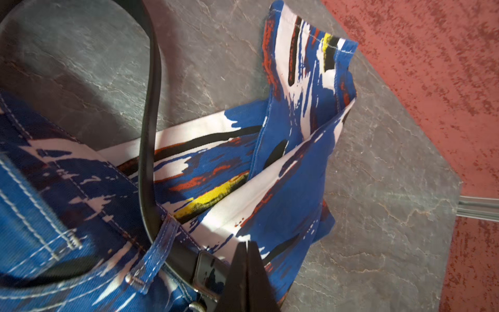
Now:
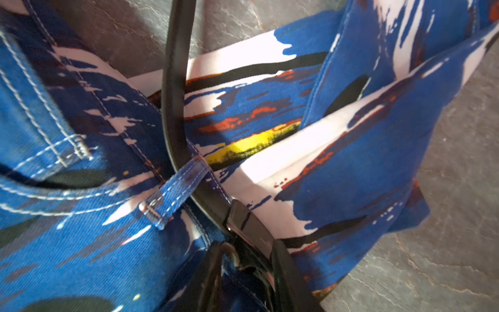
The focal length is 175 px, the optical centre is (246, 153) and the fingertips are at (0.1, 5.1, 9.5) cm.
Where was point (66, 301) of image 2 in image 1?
out of view
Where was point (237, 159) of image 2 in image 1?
[203, 209]
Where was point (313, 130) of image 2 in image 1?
[257, 179]
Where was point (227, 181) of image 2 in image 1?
[196, 229]
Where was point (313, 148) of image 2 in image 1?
[259, 192]
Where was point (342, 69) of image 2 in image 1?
[271, 137]
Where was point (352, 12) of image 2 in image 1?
[273, 103]
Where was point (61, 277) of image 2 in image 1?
out of view
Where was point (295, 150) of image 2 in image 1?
[247, 196]
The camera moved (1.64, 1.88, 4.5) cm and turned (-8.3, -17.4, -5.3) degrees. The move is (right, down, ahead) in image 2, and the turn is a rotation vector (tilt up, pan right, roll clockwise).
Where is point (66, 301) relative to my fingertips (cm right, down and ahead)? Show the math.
Match in image 1: out of view, so can't triangulate
Depth by eye ≈ 8.5 cm
Right of the camera ≈ -8.7 cm
Down from the camera ≈ 6.7 cm
From the fingertips = (right, down, depth) − fingertips = (-8.7, 6.7, 8.5) − (0.1, 5.1, 9.5) = (-8.8, 1.6, -1.0) cm
Between the fingers? no
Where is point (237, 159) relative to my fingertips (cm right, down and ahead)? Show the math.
Match in image 1: (203, 209)
Lens distortion: small, but non-square pixels can throw off triangulation
Depth by eye ≈ 14.3 cm
Right of the camera = (x − centre x) × depth / focal length = (237 − 246) × 14.3 / 175 = -0.7 cm
Down from the camera = (y − centre y) × depth / focal length = (159 − 153) × 14.3 / 175 = 0.5 cm
From the fingertips = (right, down, depth) − fingertips = (-0.7, 0.5, 14.3) − (0.1, 5.1, 9.5) = (-0.8, -4.6, 4.8) cm
Between the fingers? no
